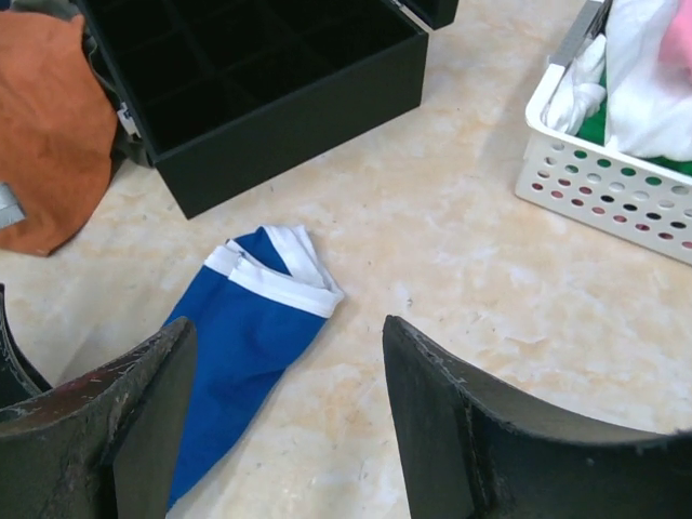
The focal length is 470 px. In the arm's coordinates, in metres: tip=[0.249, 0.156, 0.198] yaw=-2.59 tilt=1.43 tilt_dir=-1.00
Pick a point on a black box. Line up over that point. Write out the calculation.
Black box: pixel (255, 80)
Going straight down, the gripper lands at: (329, 442)
Error right in the image ≈ -0.050 m
Error up in the image ≈ 0.285 m
Image right, in the arm's axes = (cos(yaw), sin(yaw)) = (cos(-2.59), sin(-2.59)) = (-0.852, -0.524)
Image up, in the arm's axes = (-sin(yaw), cos(yaw)) = (0.524, -0.852)
Move = error right · image right + error up · image up = -0.050 · (-0.852, -0.524) + 0.285 · (0.524, -0.852) = (0.192, -0.217) m
New position = tip + move = (0.249, 0.156) + (0.192, -0.217) = (0.441, -0.061) m
Length of the move = √(0.192² + (-0.217)²) = 0.290 m
Lined up already (within 0.02 m)? 0.290 ≥ 0.02, so no
